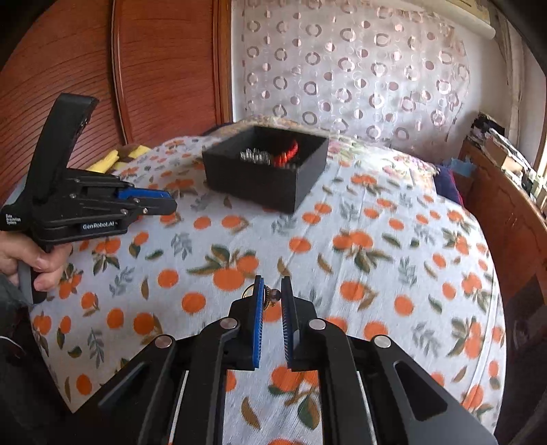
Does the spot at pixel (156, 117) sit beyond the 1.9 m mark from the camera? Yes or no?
no
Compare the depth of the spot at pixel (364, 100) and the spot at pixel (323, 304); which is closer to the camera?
the spot at pixel (323, 304)
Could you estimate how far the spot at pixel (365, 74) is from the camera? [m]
approx. 1.389 m
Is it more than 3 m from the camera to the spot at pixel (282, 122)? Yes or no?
no
